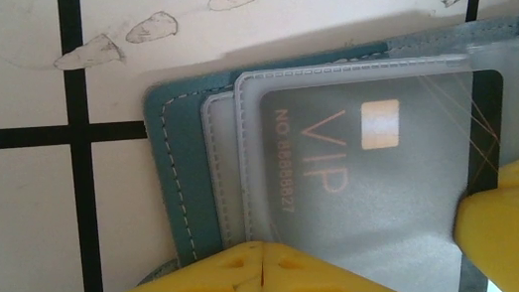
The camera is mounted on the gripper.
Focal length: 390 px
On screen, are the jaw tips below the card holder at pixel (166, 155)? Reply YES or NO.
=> YES.
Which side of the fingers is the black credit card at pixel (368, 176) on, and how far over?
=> 0.026 m to the right.
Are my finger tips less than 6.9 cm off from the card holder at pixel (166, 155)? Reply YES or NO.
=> YES.
